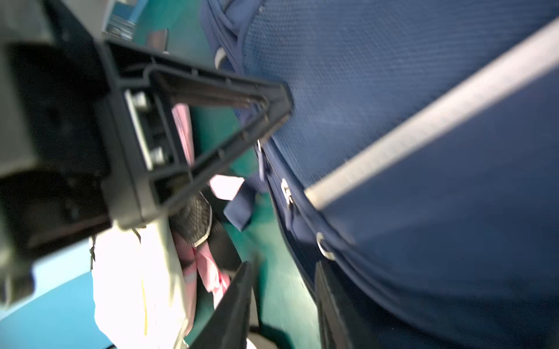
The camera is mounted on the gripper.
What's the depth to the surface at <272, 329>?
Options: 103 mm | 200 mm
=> 200 mm
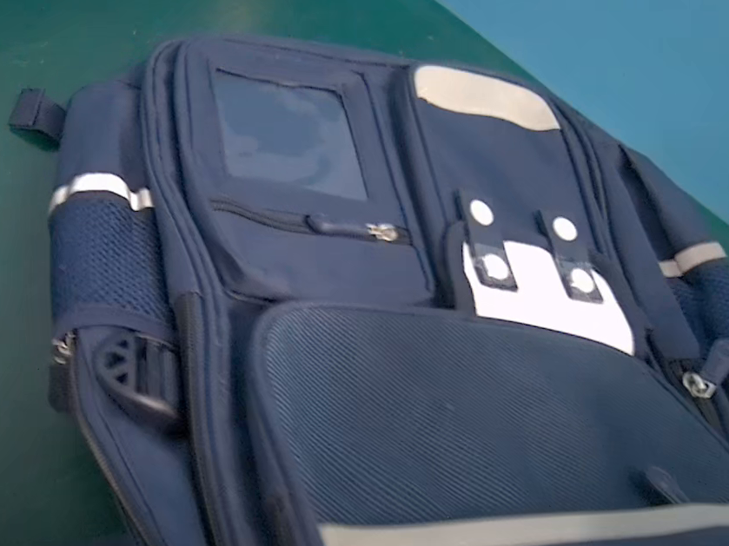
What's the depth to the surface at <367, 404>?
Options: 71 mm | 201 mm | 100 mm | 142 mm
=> 201 mm
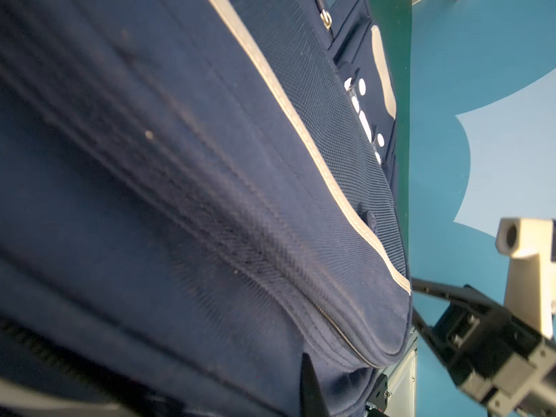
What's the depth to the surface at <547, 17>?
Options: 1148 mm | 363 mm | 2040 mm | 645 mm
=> 363 mm
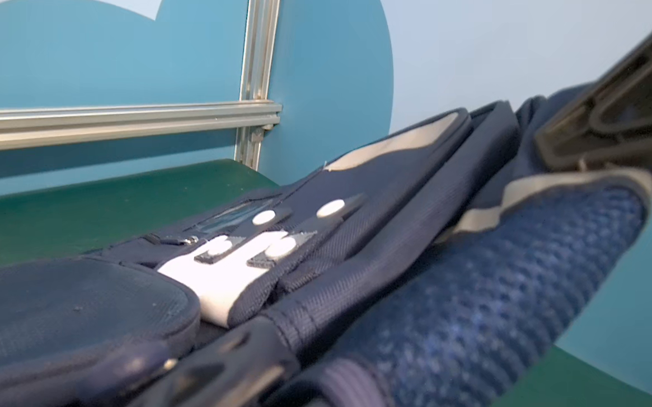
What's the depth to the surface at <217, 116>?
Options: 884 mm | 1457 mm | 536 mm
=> 536 mm
